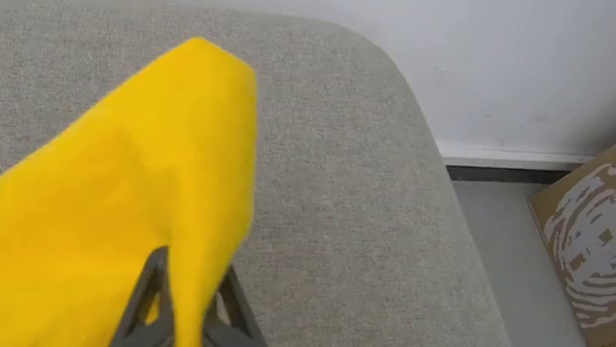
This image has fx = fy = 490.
Query: I need the actual distance from point (x=75, y=61) to point (x=503, y=113), not the on-screen one. Report lengths in mm. Just the number.
Result: 574
Query: Work out how far point (x=471, y=81) is from the camera's viewpoint. Report lengths in mm. Just the number.
Result: 636
Query: If you measured straight from point (x=90, y=38) to point (x=471, y=81) with a ruler, what would you get? Report lengths in mm. Just the number.
Result: 471
